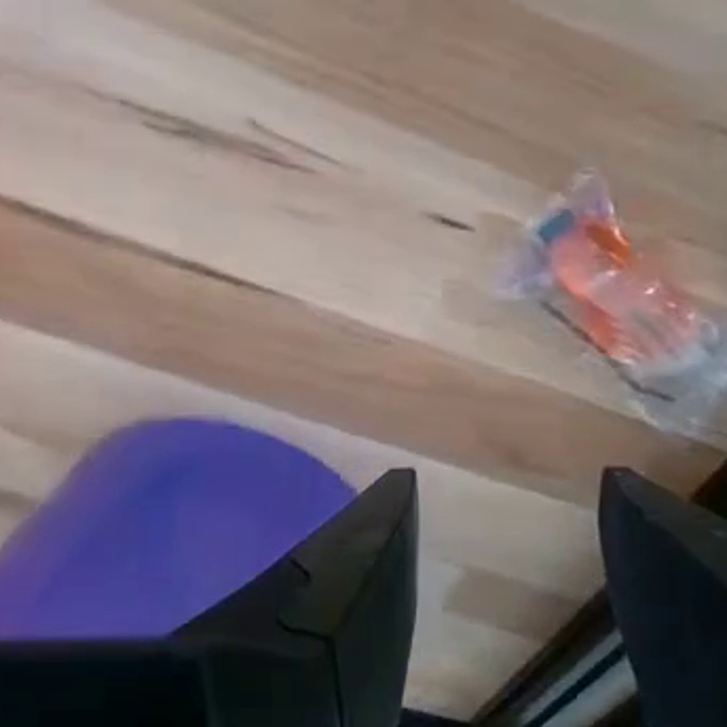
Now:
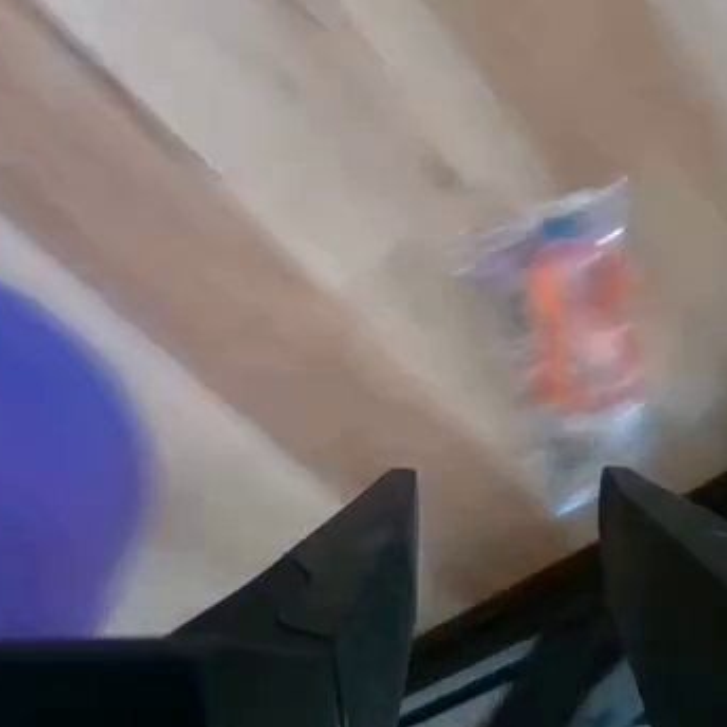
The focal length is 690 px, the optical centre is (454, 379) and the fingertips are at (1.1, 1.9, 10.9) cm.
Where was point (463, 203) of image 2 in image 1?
[476, 234]
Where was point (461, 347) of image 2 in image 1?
[533, 341]
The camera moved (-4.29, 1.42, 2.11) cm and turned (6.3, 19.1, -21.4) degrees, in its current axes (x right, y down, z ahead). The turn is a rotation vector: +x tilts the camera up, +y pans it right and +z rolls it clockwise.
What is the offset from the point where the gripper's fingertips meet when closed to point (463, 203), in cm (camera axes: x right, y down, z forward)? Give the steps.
In image 1: (476, 234)
Lens distortion: small
With the camera's turn undone = (476, 234) rotated by (-6.3, -19.1, 21.4) degrees = (286, 282)
Shift in x = 286 - 463 = -177 px
Pixels from centre = 286 - 454 = -168 px
Depth = (focal length * move right - pixels from centre * move ahead) / shift = (690 * (-4.29) - (-168) * 2.11) / (-177) = (-2960.1 - (-354.48)) / (-177) = -2605.62 / (-177) = 14.7 cm
Right of the camera = (x - centre x) * depth / focal length = (463 - 454) * 14.7 / 690 = 0.2 cm
Down from the camera = (y - centre y) * depth / focal length = (203 - 379) * 14.7 / 690 = -3.7 cm
Offset = (right, down, depth) - fingertips = (0.2, -3.7, 14.7) - (1.1, 1.9, 10.9) = (-0.9, -5.6, 3.8) cm
Is that point where the fingertips would close? no
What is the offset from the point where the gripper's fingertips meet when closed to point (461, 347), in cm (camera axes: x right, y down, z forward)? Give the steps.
In image 1: (533, 341)
Lens distortion: small
With the camera's turn undone = (533, 341) rotated by (-6.3, -19.1, 21.4) degrees = (300, 404)
Shift in x = 300 - 461 = -161 px
Pixels from centre = 300 - 454 = -154 px
Depth = (focal length * move right - pixels from centre * move ahead) / shift = (690 * (-4.29) - (-154) * 2.11) / (-161) = (-2960.1 - (-324.94)) / (-161) = -2635.16 / (-161) = 16.4 cm
Right of the camera = (x - centre x) * depth / focal length = (461 - 454) * 16.4 / 690 = 0.2 cm
Down from the camera = (y - centre y) * depth / focal length = (347 - 379) * 16.4 / 690 = -0.8 cm
Offset = (right, down, depth) - fingertips = (0.2, -0.8, 16.4) - (1.1, 1.9, 10.9) = (-0.9, -2.7, 5.5) cm
Is that point where the fingertips would close? no
